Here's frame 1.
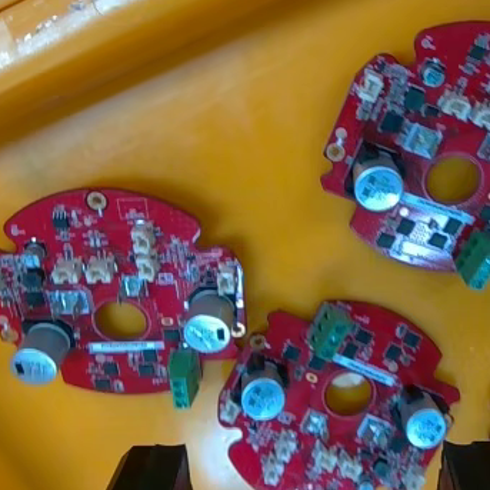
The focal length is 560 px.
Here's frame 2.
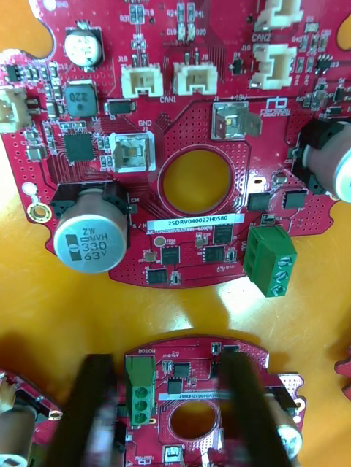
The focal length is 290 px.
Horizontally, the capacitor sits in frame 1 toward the left.
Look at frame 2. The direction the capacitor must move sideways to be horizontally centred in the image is right.
